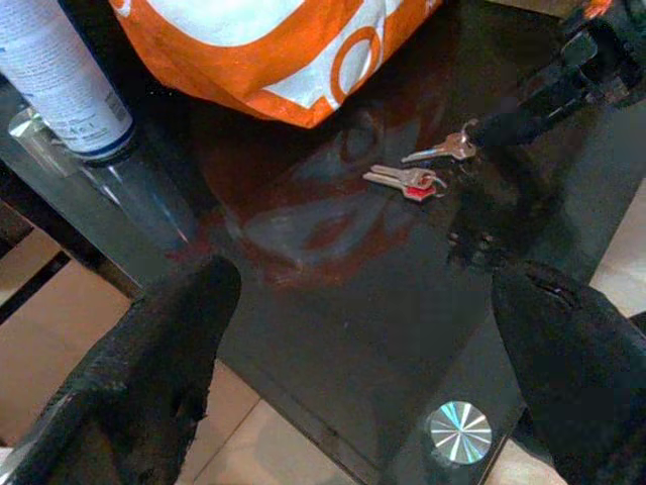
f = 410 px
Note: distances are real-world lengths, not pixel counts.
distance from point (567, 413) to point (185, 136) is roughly 351 millimeters
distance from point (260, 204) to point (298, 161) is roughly 47 millimeters
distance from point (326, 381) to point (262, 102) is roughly 198 millimeters
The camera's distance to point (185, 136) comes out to 356 millimeters.
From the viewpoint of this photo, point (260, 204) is 304 millimeters away.
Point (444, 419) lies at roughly 210 millimeters from the camera.
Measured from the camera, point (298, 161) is 320 millimeters away.
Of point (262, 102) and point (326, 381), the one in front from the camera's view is point (326, 381).
